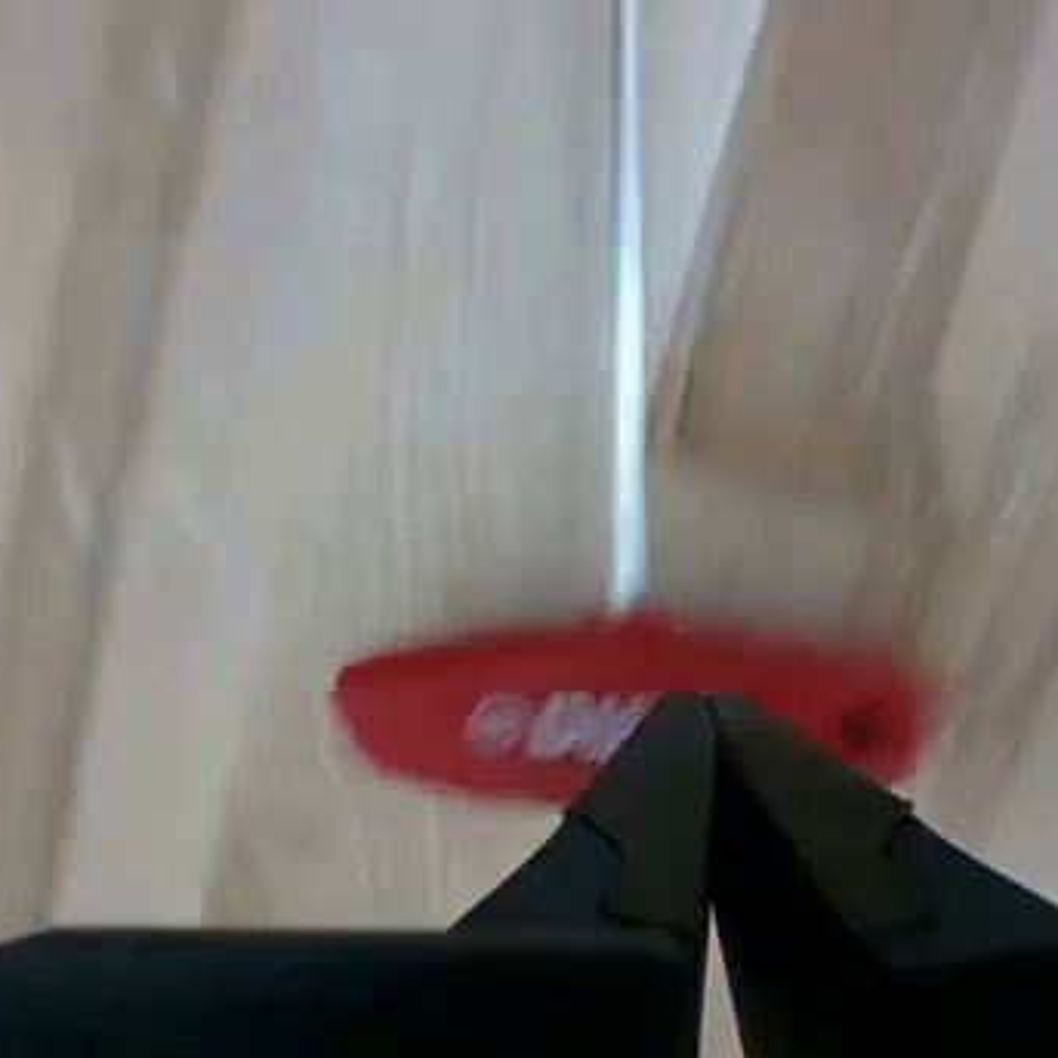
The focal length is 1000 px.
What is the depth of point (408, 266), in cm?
12.6
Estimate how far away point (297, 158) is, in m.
0.13
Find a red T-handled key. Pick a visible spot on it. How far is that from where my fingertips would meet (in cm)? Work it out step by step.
Where the fingertips would meet: pixel (698, 741), depth ≈ 11.0 cm
Red T-handled key: pixel (495, 714), depth ≈ 12.3 cm
Forward = object depth - fingertip depth = 12.3 - 11.0 = 1.3 cm
Right of the fingertips ≈ -2.4 cm
Down from the fingertips ≈ -0.1 cm
Straight-line distance = √(forward² + right² + down²) = √(1.3² + (-2.4)² + (-0.1)²) = 2.7 cm
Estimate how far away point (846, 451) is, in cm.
12.2
